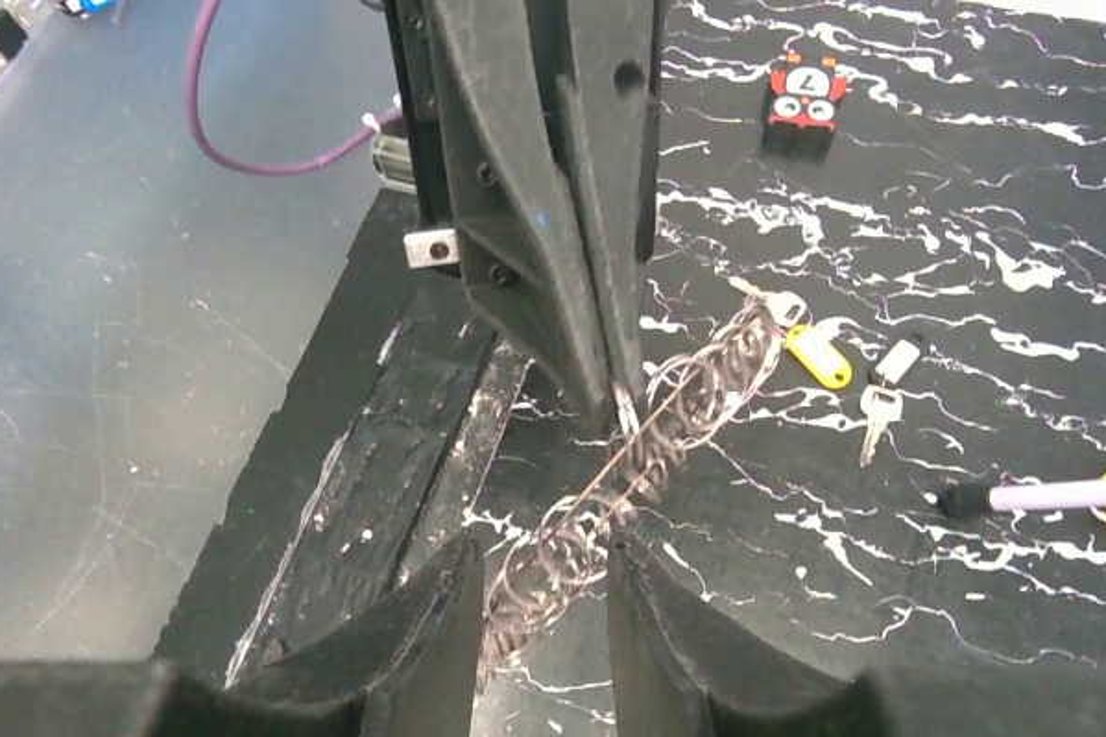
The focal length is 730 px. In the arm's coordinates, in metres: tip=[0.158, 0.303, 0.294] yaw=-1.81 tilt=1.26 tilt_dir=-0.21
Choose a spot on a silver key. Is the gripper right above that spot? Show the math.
Silver key: pixel (879, 405)
Where the gripper would land: (580, 676)
Gap right in the picture: about 0.187 m
Gap up in the picture: about 0.159 m
Picture right, in the arm's axes = (cos(yaw), sin(yaw)) = (cos(-1.81), sin(-1.81)) = (-0.237, -0.972)
Picture up, in the arm's axes = (-sin(yaw), cos(yaw)) = (0.972, -0.237)
Move = gap right * picture right + gap up * picture up = 0.187 * (-0.237, -0.972) + 0.159 * (0.972, -0.237) = (0.110, -0.219) m
Target = tip + move = (0.158, 0.303) + (0.110, -0.219) = (0.268, 0.084) m
Distance to move = sqrt(0.110^2 + (-0.219)^2) = 0.245 m
Lined up (within 0.02 m)? 0.245 >= 0.02, so no
